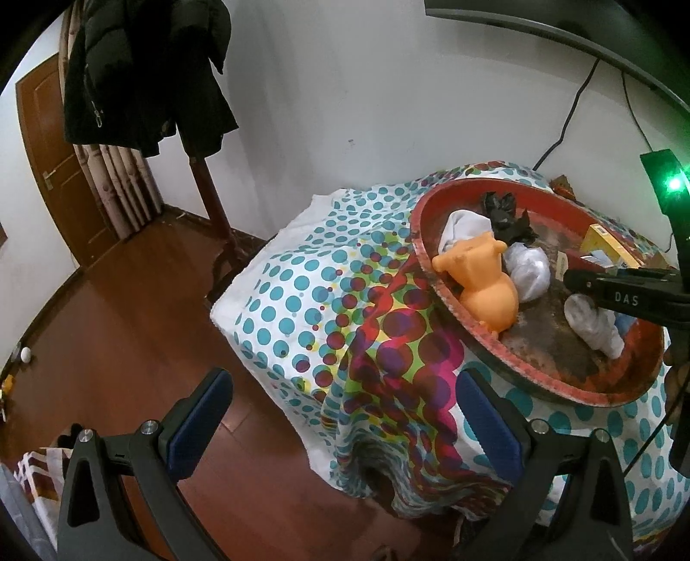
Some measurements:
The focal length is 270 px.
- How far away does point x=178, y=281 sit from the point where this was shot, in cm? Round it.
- 125 cm
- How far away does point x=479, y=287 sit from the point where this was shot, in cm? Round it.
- 16 cm
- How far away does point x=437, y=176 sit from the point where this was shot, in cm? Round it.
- 51 cm
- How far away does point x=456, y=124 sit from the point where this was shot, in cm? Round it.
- 43 cm
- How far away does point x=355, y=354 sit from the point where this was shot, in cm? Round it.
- 21 cm
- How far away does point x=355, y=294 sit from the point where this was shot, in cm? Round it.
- 39 cm
